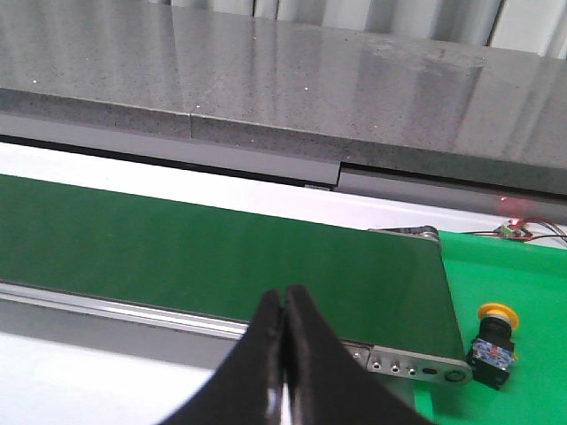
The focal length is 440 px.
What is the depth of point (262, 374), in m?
0.07
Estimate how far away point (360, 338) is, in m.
0.36
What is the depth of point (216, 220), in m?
0.47
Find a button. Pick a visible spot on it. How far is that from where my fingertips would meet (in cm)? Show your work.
Where the fingertips would meet: pixel (291, 321), depth: about 11.7 cm
Button: pixel (492, 341), depth: about 41.2 cm
Forward = object depth - fingertip depth = 41.2 - 11.7 = 29.5 cm
Right of the fingertips: about 19.5 cm
Down from the fingertips: about 9.8 cm
Distance = sqrt(forward^2 + right^2 + down^2) = sqrt(29.5^2 + 19.5^2 + 9.8^2) = 36.7 cm
